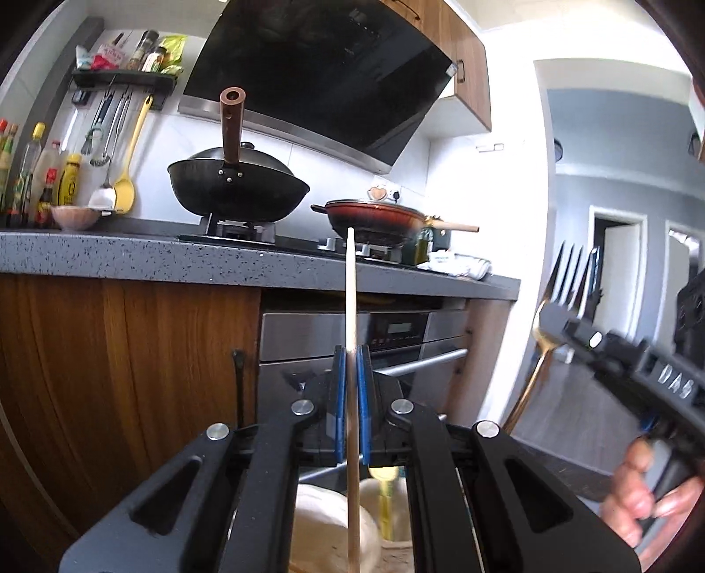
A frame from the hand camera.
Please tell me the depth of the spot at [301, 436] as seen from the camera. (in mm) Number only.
69
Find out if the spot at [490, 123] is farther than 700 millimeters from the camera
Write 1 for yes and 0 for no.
1
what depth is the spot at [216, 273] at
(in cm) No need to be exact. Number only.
28
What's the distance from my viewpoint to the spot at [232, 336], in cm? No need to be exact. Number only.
34
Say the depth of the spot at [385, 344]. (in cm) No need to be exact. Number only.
53
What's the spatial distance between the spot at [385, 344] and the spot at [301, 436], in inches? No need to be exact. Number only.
19
